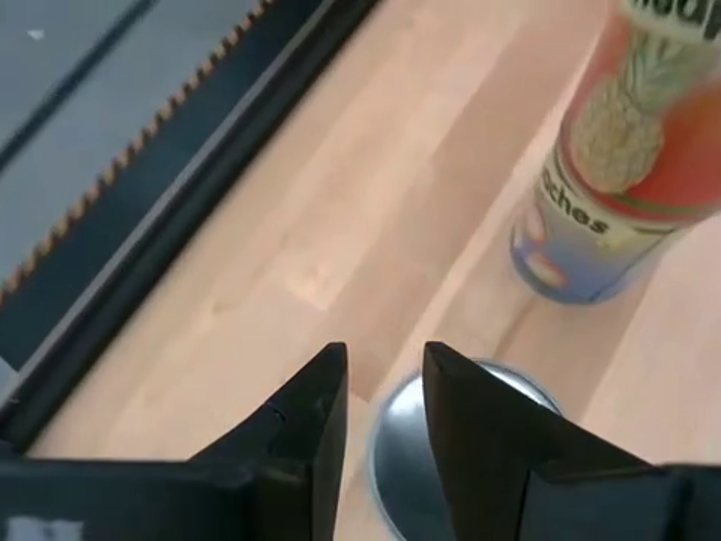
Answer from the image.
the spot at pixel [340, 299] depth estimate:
0.28 m
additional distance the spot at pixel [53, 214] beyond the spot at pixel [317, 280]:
1.14 m
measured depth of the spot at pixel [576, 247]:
0.22 m
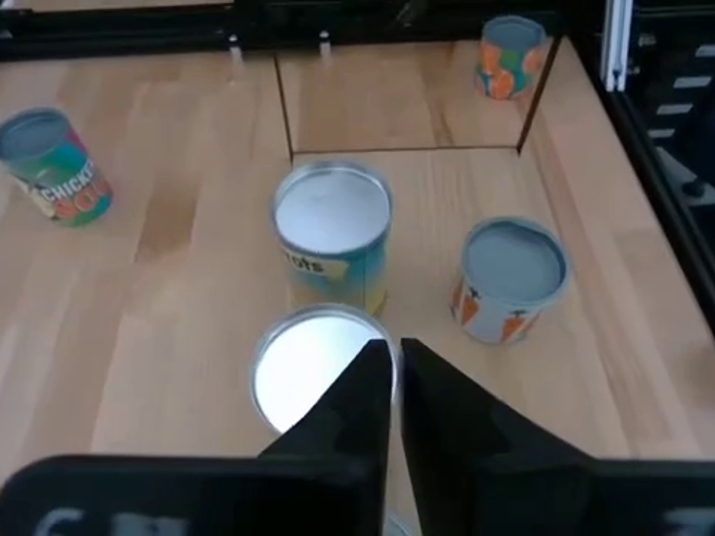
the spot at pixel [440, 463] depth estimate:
0.07 m
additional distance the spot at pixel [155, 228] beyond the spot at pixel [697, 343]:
0.07 m
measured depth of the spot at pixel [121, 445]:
0.34 m
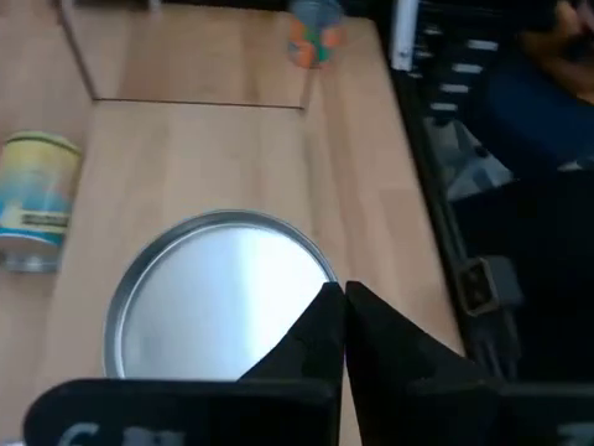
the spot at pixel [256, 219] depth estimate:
0.12 m
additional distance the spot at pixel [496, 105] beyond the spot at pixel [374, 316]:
0.83 m
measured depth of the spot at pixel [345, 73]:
0.52 m
